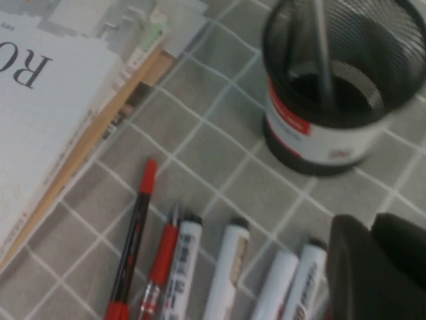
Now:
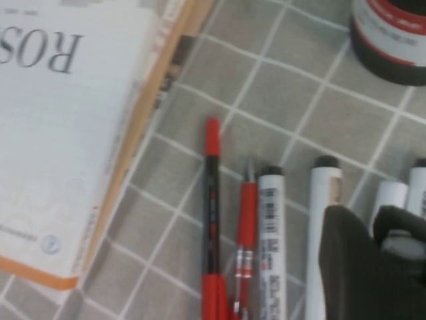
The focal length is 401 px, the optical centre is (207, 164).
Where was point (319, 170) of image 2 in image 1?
[232, 228]
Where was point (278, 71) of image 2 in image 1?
[218, 135]
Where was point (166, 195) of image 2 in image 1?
[93, 219]
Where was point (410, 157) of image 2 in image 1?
[305, 234]
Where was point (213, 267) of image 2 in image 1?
[122, 296]
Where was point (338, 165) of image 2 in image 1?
[248, 228]
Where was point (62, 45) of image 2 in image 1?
[30, 61]
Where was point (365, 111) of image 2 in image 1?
[278, 187]
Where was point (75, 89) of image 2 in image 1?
[33, 104]
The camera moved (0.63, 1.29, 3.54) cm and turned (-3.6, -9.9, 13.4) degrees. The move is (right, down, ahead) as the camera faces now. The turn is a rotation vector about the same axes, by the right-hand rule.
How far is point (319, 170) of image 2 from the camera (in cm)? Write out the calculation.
Match in image 1: (232, 228)
Lens distortion: small
Corrected for the turn = (232, 228) rotated by (3.6, 9.9, -13.4) degrees = (314, 188)
Disparity in y = 188 - 170 = 18 px
Pixels from centre = 188 - 164 = 24 px
Depth = (focal length × move down - pixels from centre × move ahead) / disparity = (401 × 1.29 - 24 × 3.54) / 18 = (517.29 - 84.96) / 18 = 432.33 / 18 = 24.0 cm
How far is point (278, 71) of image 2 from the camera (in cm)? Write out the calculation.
Match in image 1: (218, 135)
Lens distortion: small
Corrected for the turn = (218, 135) rotated by (3.6, 9.9, -13.4) degrees = (278, 99)
Disparity in y = 99 - 71 = 28 px
Pixels from centre = 99 - 164 = -65 px
Depth = (focal length × move down - pixels from centre × move ahead) / disparity = (401 × 1.29 - (-65) × 3.54) / 28 = (517.29 - (-230.1)) / 28 = 747.39 / 28 = 26.7 cm
